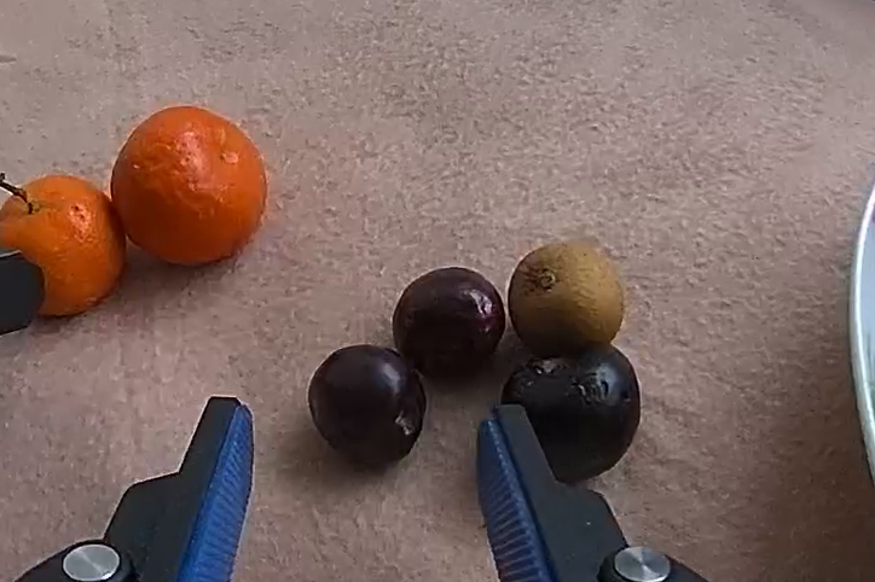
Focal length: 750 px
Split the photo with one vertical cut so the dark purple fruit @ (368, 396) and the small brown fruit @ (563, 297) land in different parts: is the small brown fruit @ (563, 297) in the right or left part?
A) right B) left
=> A
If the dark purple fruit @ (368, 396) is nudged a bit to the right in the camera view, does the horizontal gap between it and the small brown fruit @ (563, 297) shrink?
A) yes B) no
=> A
